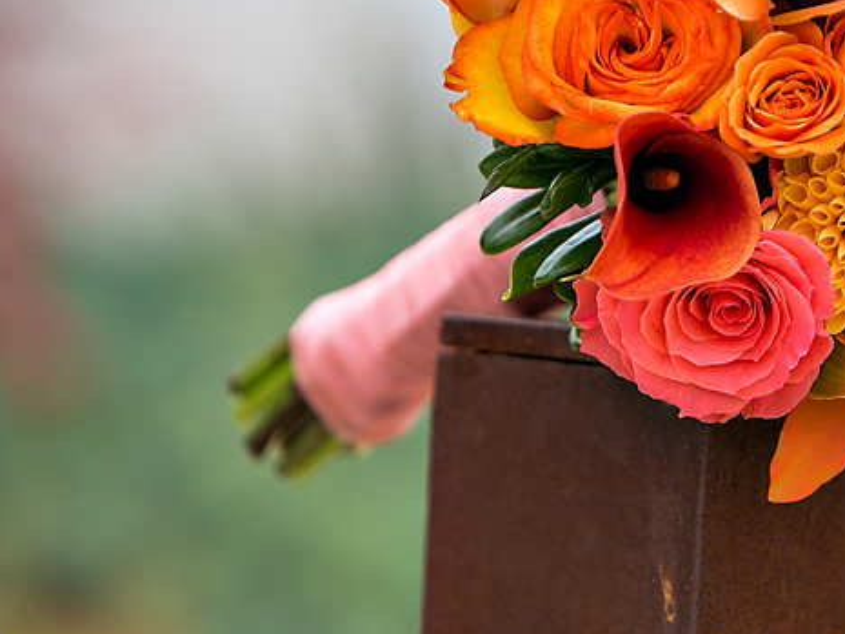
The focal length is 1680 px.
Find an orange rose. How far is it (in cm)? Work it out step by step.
Pixel: (596, 57)
Edge pixels: (444, 82), (738, 28)
Span in the image = sqrt((738 - 444)**2 + (82 - 28)**2) = 299 px
True span ~ 8.0 cm
Distance from the camera = focal length * true span / span in the image = 1680 * 8.0 / 299 = 44.9 cm
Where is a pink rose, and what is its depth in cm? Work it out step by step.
Pixel: (722, 335)
Edge pixels: (587, 353), (835, 307)
Span in the image = sqrt((835 - 587)**2 + (353 - 307)**2) = 252 px
True span ~ 6.7 cm
Distance from the camera = focal length * true span / span in the image = 1680 * 6.7 / 252 = 44.7 cm
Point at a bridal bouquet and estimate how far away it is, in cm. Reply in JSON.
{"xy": [760, 89], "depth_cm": 44.1}
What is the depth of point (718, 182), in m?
0.452
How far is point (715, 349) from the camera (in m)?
0.444
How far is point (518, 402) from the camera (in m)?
0.550
